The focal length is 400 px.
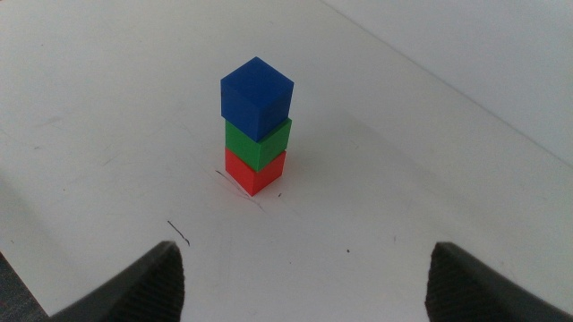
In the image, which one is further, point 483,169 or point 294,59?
point 294,59

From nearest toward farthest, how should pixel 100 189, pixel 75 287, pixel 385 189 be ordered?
pixel 75 287 → pixel 100 189 → pixel 385 189

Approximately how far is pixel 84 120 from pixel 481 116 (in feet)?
1.831

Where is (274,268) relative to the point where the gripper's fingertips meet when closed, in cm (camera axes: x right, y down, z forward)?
(-1.4, 8.1, 31.3)

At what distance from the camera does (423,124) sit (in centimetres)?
58.5

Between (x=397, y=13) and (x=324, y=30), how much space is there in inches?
4.68

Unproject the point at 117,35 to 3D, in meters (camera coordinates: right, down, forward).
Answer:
(-0.248, -0.195, 0.620)

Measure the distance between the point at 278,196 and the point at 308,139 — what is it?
0.102 m

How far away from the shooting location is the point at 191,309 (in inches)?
15.65

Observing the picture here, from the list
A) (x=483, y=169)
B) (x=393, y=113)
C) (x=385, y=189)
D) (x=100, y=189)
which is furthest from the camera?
(x=393, y=113)

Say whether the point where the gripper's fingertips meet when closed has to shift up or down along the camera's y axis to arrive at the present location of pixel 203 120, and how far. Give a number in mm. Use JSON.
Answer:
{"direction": "up", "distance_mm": 89}

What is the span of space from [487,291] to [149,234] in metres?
0.399

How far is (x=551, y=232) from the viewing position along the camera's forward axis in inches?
19.74

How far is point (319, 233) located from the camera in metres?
0.462

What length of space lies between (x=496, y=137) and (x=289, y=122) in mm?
346

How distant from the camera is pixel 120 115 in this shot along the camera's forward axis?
1.737 ft

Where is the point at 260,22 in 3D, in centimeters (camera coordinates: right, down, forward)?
(-3.4, -23.5, 67.9)

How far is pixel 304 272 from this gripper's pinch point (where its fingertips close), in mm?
327

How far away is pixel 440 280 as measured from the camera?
4.35 inches

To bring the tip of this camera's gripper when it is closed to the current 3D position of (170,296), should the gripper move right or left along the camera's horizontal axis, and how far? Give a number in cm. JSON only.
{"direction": "left", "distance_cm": 3.6}

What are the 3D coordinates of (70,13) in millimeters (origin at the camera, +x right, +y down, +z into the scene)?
(-329, -234, 636)

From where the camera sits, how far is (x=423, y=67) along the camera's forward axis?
66.0cm

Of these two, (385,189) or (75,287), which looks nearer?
(75,287)

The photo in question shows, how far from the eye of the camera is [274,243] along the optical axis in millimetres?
449

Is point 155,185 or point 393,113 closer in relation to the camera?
point 155,185

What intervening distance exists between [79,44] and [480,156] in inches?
23.50

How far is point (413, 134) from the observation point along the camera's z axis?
0.572m
